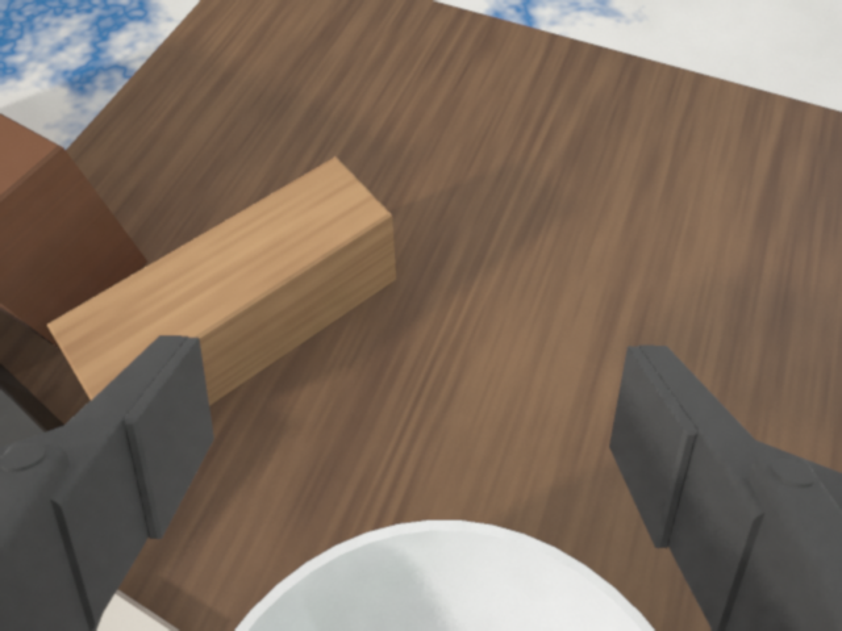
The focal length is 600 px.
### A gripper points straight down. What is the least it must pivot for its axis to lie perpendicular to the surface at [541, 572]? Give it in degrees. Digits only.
70

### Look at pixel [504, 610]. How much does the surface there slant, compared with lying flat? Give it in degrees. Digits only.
39

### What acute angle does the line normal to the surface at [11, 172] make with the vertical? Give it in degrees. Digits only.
0

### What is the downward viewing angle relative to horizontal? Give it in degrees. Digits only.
63

